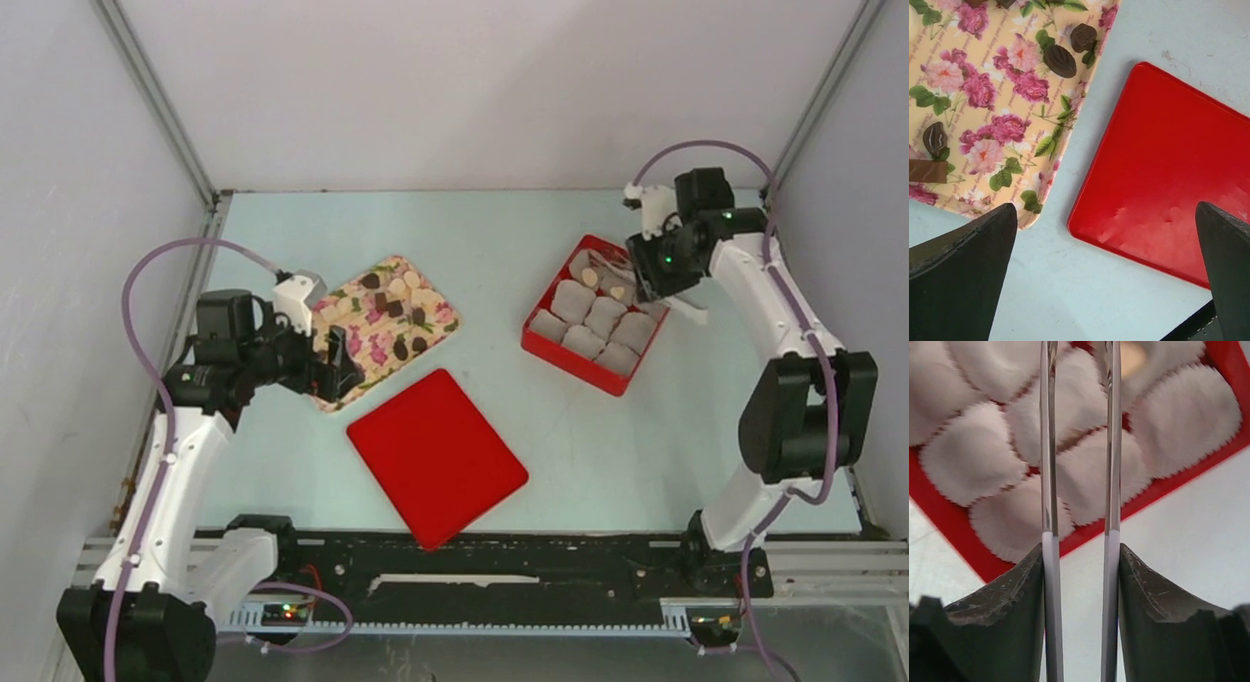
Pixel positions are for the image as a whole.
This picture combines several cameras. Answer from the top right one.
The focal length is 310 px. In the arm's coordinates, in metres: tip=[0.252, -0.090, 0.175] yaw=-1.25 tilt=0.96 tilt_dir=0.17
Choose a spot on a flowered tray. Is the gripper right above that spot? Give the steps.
Flowered tray: at (998, 92)
Going straight down, the gripper lands at: (1072, 198)
Error right in the image ≈ -0.072 m
Error up in the image ≈ 0.104 m
Image right, in the arm's axes = (cos(yaw), sin(yaw)) = (cos(-1.25), sin(-1.25)) = (0.315, -0.949)
Image up, in the arm's axes = (-sin(yaw), cos(yaw)) = (0.949, 0.315)
Move = error right · image right + error up · image up = -0.072 · (0.315, -0.949) + 0.104 · (0.949, 0.315) = (0.076, 0.101) m
Goal = tip + move = (0.252, -0.090) + (0.076, 0.101) = (0.328, 0.011) m
Distance to move = √(0.076² + 0.101²) = 0.126 m
Lined up (within 0.02 m)? 0.126 ≥ 0.02, so no
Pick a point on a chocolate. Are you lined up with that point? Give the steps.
Chocolate: at (922, 170)
Going straight down, the gripper lands at: (1072, 198)
Error right in the image ≈ -0.133 m
Error up in the image ≈ 0.026 m
Image right, in the arm's axes = (cos(yaw), sin(yaw)) = (cos(-1.25), sin(-1.25)) = (0.315, -0.949)
Image up, in the arm's axes = (-sin(yaw), cos(yaw)) = (0.949, 0.315)
Move = error right · image right + error up · image up = -0.133 · (0.315, -0.949) + 0.026 · (0.949, 0.315) = (-0.017, 0.134) m
Goal = tip + move = (0.252, -0.090) + (-0.017, 0.134) = (0.235, 0.044) m
Distance to move = √((-0.017)² + 0.134²) = 0.135 m
Lined up (within 0.02 m)? 0.135 ≥ 0.02, so no
